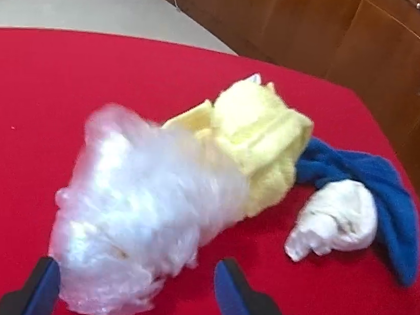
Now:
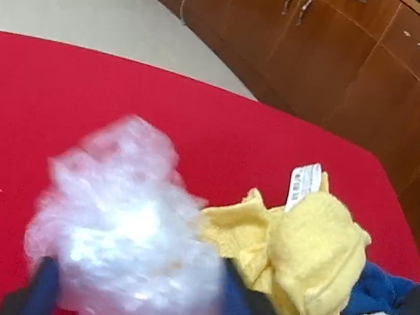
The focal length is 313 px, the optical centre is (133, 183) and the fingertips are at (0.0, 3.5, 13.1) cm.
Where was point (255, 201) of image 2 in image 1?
[205, 104]
